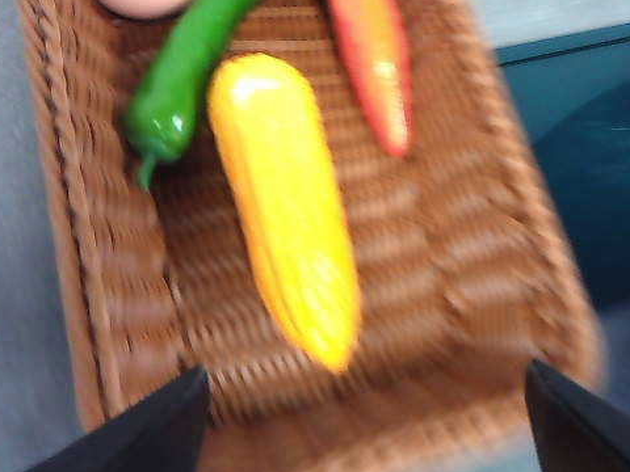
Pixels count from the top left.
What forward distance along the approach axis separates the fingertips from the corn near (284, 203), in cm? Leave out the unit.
13.1
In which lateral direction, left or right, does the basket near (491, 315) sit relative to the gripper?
right
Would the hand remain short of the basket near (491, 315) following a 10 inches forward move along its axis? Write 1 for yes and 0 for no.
0
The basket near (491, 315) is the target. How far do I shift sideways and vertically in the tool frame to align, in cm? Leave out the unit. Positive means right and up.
5.6, -6.1
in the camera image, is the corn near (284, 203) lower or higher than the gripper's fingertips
higher
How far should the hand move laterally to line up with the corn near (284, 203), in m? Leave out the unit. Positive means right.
-0.036
